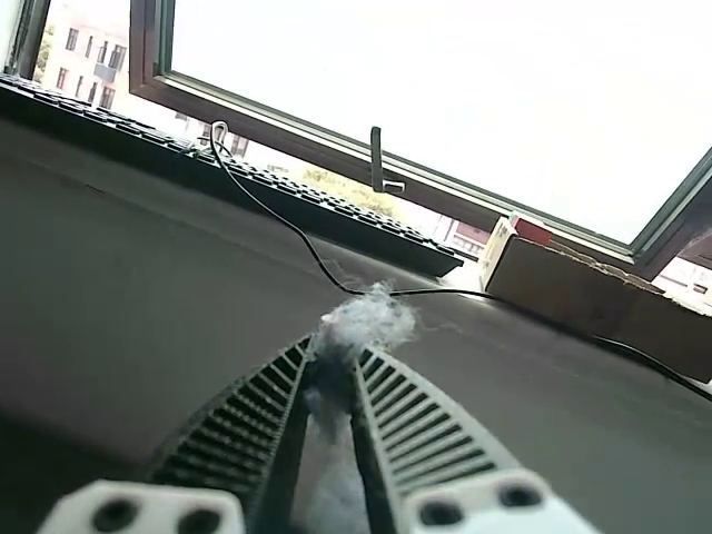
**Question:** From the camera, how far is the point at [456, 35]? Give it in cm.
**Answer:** 64.0

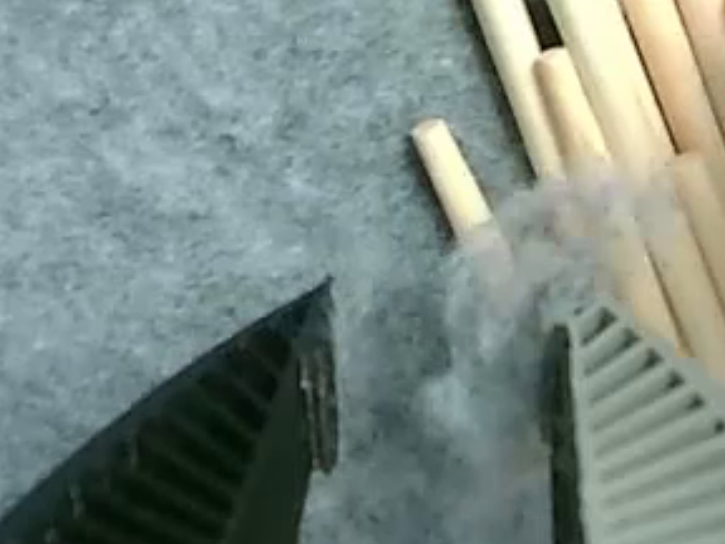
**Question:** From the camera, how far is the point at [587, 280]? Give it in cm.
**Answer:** 13.7

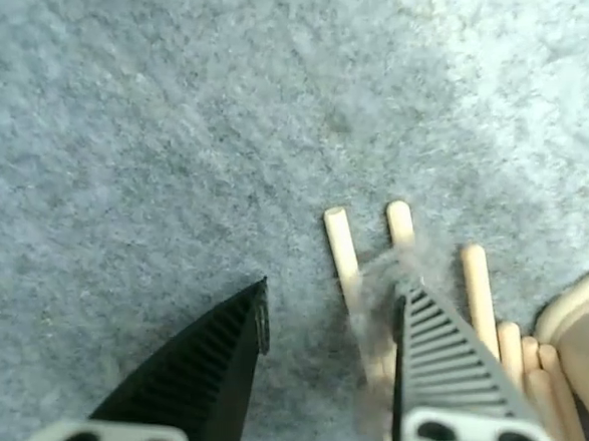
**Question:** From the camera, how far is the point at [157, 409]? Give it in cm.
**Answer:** 8.3

